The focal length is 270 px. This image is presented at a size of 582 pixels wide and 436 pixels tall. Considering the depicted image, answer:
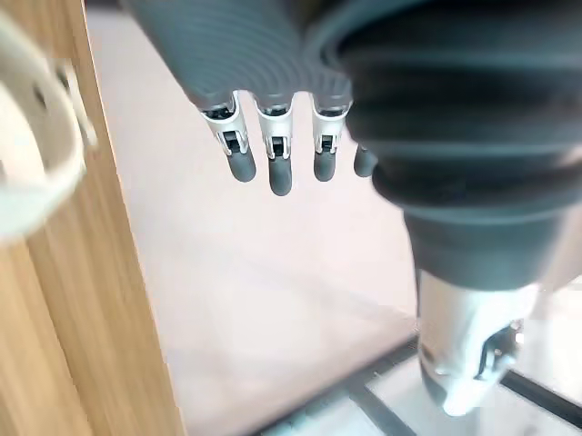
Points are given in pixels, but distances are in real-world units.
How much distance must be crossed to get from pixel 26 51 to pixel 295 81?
0.211 m

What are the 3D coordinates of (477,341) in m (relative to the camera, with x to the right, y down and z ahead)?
(0.041, 0.027, 0.063)

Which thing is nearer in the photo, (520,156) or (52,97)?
(520,156)

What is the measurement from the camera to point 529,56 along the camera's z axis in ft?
0.125

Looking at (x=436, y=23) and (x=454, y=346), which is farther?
(x=454, y=346)

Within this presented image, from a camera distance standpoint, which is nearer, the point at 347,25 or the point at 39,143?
the point at 347,25

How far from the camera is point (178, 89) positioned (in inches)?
10.96

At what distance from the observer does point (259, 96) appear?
8.2cm

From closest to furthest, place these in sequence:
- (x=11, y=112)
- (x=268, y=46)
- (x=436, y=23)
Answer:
(x=436, y=23) → (x=268, y=46) → (x=11, y=112)

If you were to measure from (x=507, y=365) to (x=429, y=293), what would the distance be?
2.6cm

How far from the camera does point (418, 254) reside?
65 millimetres

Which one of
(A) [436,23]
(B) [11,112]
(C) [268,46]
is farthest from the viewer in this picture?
(B) [11,112]

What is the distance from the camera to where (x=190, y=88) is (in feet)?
0.260

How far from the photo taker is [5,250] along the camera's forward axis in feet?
0.561

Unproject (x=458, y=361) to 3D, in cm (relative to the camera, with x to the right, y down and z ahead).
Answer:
(3.8, 3.2, 6.5)

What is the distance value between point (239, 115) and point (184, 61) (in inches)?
2.01

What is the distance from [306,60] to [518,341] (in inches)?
3.24

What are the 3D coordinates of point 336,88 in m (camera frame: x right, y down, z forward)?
(0.011, -0.040, 0.080)

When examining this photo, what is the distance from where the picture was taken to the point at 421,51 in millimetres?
42

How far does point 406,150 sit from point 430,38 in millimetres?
17

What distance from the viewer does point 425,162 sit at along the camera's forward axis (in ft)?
0.165

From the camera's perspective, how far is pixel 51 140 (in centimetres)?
17.0

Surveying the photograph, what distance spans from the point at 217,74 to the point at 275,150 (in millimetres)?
69
